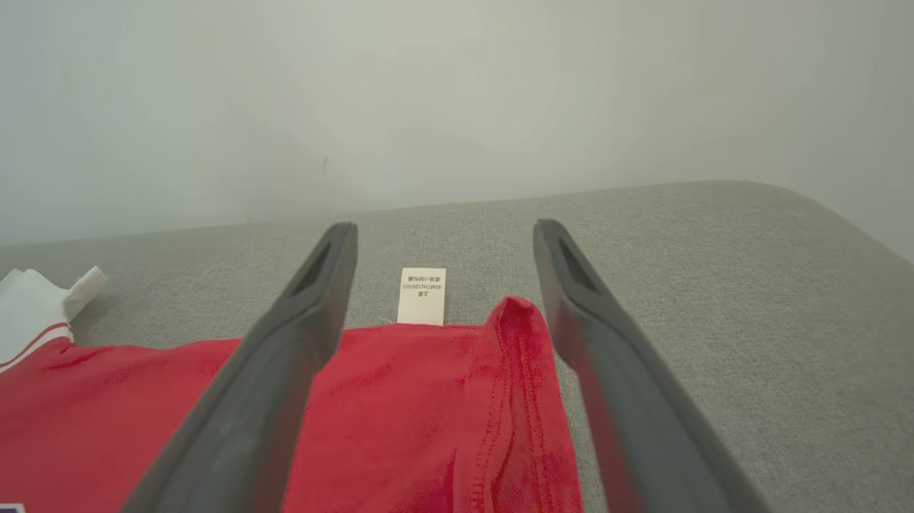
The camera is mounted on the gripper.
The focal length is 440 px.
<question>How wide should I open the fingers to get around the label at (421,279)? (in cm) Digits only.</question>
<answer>2.5</answer>
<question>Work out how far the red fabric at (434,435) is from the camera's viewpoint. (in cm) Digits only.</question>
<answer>18.6</answer>
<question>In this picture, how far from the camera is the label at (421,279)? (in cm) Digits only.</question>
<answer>25.0</answer>
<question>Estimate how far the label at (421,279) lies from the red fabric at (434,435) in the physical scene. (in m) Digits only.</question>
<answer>0.087</answer>
